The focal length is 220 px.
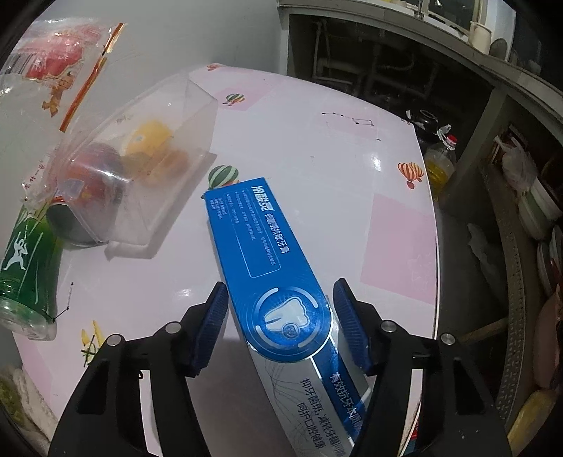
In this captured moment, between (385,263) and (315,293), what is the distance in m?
0.09

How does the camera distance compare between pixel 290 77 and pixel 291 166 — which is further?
pixel 290 77

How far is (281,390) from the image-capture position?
0.08 m

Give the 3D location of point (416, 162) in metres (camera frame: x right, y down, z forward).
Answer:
(0.186, -0.094, 0.242)

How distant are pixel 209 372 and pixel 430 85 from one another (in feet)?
4.67

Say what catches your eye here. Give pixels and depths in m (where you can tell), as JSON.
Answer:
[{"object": "long blue toothpaste box", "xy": [271, 264], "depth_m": 0.114}, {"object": "green bottle", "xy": [25, 266]}, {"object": "oil bottle", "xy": [440, 158], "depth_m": 0.686}, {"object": "red can", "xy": [85, 197]}, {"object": "clear plastic container", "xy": [140, 158]}]

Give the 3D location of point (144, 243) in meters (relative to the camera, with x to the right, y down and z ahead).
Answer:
(-0.114, 0.010, 0.155)

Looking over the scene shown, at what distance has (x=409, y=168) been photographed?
23.2 centimetres

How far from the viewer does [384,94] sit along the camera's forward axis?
1.00m

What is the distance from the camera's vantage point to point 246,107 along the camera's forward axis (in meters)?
0.30

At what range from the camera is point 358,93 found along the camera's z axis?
1.12m

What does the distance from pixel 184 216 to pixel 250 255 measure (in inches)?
3.69

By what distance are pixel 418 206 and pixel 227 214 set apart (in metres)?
0.19

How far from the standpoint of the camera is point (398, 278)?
15.3cm

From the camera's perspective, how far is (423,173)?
0.23m

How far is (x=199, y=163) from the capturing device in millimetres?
211

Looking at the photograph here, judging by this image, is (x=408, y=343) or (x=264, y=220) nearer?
(x=408, y=343)

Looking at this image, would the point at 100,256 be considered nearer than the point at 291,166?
Yes
